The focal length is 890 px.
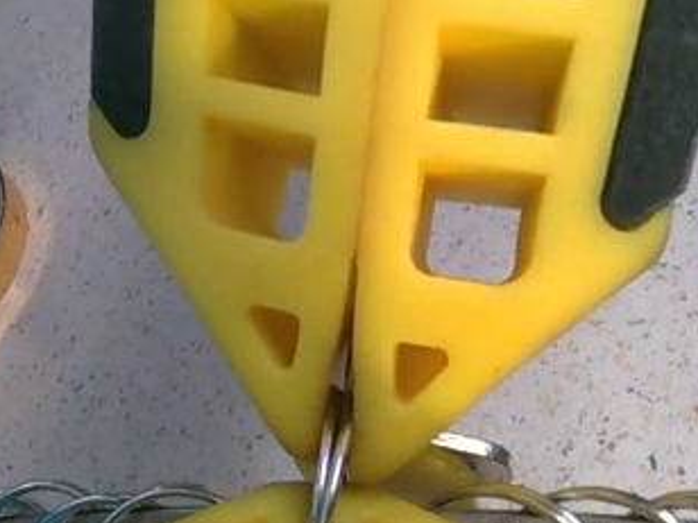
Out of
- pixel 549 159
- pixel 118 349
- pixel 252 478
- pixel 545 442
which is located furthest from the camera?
pixel 118 349

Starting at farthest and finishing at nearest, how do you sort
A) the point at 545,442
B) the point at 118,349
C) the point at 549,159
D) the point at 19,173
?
the point at 19,173
the point at 118,349
the point at 545,442
the point at 549,159

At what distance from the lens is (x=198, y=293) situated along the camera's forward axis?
0.08 meters

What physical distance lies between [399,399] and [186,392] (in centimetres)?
31.3

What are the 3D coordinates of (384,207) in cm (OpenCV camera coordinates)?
(0.3, -0.5, 7.5)

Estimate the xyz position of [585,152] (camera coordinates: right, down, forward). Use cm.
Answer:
(1.9, -0.9, 7.1)

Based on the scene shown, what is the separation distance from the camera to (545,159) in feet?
0.23

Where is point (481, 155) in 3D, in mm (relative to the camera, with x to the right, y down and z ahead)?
(11, -9, 72)

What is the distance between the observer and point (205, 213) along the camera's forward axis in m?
0.08

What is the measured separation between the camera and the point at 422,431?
0.269 feet

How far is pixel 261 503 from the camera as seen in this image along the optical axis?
85 mm

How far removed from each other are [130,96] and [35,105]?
0.49 metres

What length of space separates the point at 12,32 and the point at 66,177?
162 mm

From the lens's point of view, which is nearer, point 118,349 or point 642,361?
point 642,361

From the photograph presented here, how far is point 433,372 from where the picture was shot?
8.0cm

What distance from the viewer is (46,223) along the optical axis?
0.47 m

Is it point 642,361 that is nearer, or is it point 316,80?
point 316,80

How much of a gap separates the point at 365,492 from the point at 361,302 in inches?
0.84

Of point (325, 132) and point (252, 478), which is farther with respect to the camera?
point (252, 478)

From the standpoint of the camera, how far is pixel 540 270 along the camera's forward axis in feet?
0.24

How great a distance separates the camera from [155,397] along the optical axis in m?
0.39

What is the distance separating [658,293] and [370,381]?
0.29 meters
